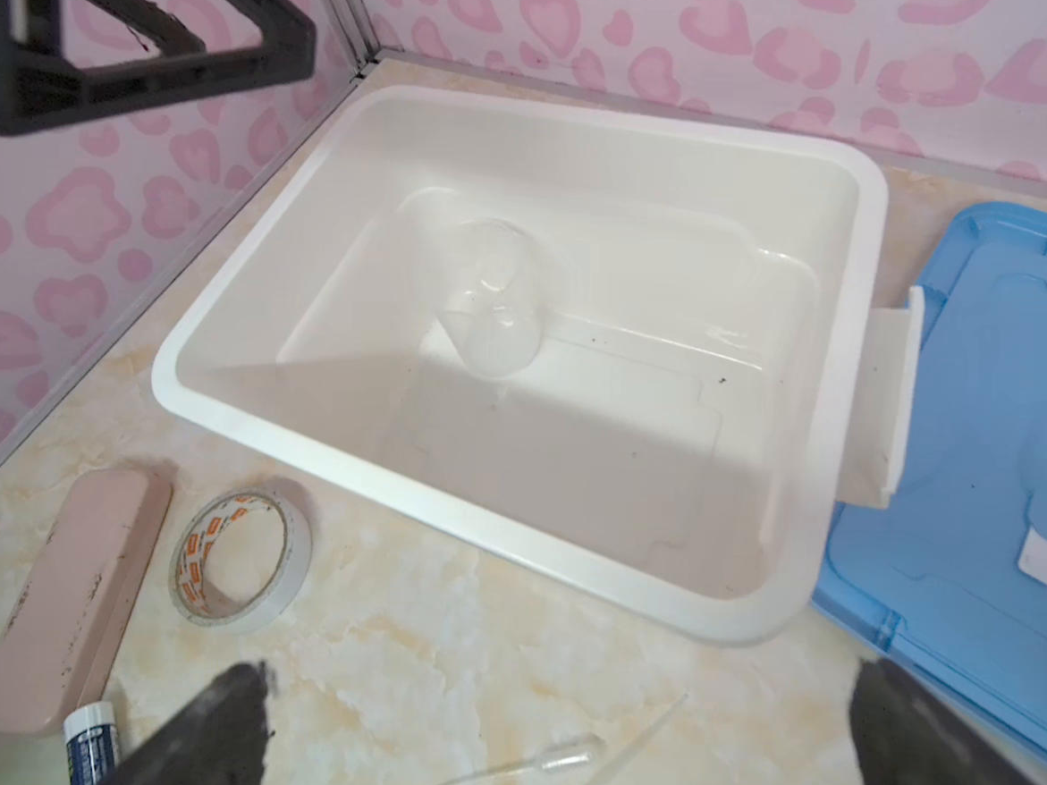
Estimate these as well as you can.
Prompt: Could a hand that only just wraps around the pink case at (46, 673) manage to wrap around the white bin at (642, 465)?
Response: no

Prompt: Imagine arms parked at each side of the frame. Which arm, left or right, would need to stretch less to reach the tape roll?
Response: left

Prompt: If you faced the camera, which of your ears, right or left, would be nearer to the tape roll?
Response: right

